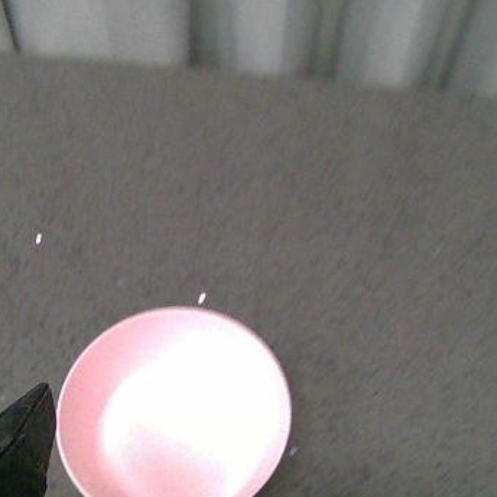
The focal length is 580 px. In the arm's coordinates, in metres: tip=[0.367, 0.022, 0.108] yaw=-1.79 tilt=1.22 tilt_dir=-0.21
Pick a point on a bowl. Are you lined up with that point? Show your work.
Bowl: pixel (120, 487)
Spot straight below the gripper: below the picture
Error right in the picture: about -0.072 m
Error up in the picture: about 0.059 m
Picture right, in the arm's axes = (cos(yaw), sin(yaw)) = (cos(-1.79), sin(-1.79)) = (-0.217, -0.976)
Picture up, in the arm's axes = (-sin(yaw), cos(yaw)) = (0.976, -0.217)
Move = error right * picture right + error up * picture up = -0.072 * (-0.217, -0.976) + 0.059 * (0.976, -0.217) = (0.073, 0.057) m
New position = tip + move = (0.367, 0.022) + (0.073, 0.057) = (0.440, 0.079) m
Length of the move = sqrt(0.073^2 + 0.057^2) = 0.093 m
Lined up (within 0.02 m)? 0.093 >= 0.02, so no
